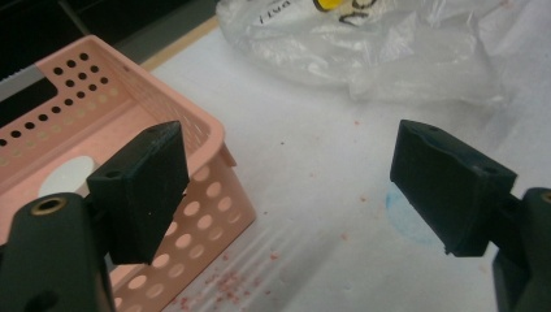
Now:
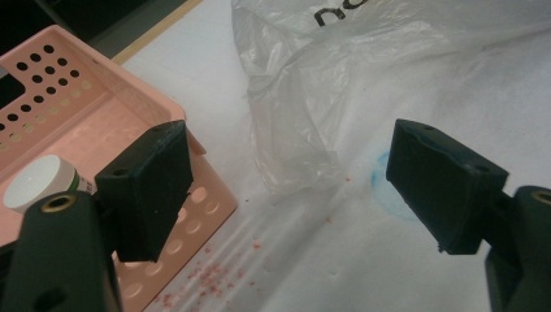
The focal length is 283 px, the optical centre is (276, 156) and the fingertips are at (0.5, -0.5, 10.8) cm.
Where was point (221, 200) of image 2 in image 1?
[242, 211]
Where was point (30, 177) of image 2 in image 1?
[64, 175]
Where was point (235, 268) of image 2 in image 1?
[252, 277]
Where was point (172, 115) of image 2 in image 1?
[209, 126]
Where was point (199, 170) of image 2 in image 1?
[227, 181]
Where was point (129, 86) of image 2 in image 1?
[157, 92]
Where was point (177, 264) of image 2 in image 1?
[197, 269]
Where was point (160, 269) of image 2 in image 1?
[181, 272]
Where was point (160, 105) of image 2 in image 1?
[191, 113]
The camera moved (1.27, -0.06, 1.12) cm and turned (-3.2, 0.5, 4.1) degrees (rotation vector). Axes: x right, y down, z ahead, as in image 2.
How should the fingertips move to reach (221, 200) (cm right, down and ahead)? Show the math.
Match in image 1: (242, 211)
Lens distortion: small
Corrected for the turn = (242, 211) rotated by (3.2, -0.5, -4.1) degrees = (243, 197)
Shift in x = 243 - 221 = 22 px
Pixels from centre = 243 - 276 = -33 px
Depth = (focal length × move right - pixels from centre × move ahead) / shift = (283 × 1.27 - (-33) × 1.12) / 22 = (359.41 - (-36.96)) / 22 = 396.37 / 22 = 18.0 cm
Right of the camera = (x - centre x) × depth / focal length = (221 - 276) × 18.0 / 283 = -3.5 cm
Down from the camera = (y - centre y) × depth / focal length = (200 - 156) × 18.0 / 283 = 2.8 cm
From the fingertips = (right, down, depth) - fingertips = (-3.5, 2.8, 18.0) - (0.5, -0.5, 10.8) = (-4.0, 3.3, 7.2) cm
Would the fingertips close on that exact spot? no
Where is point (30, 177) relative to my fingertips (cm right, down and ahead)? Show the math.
Match in image 1: (64, 175)
Lens distortion: small
Corrected for the turn = (64, 175) rotated by (3.2, -0.5, -4.1) degrees = (62, 174)
Shift in x = 62 - 30 = 32 px
Pixels from centre = 62 - 276 = -214 px
Depth = (focal length × move right - pixels from centre × move ahead) / shift = (283 × 1.27 - (-214) × 1.12) / 32 = (359.41 - (-239.68)) / 32 = 599.09 / 32 = 18.7 cm
Right of the camera = (x - centre x) × depth / focal length = (30 - 276) × 18.7 / 283 = -16.3 cm
Down from the camera = (y - centre y) × depth / focal length = (177 - 156) × 18.7 / 283 = 1.4 cm
From the fingertips = (right, down, depth) - fingertips = (-16.3, 1.4, 18.7) - (0.5, -0.5, 10.8) = (-16.8, 1.9, 7.9) cm
Would the fingertips close on that exact spot? no
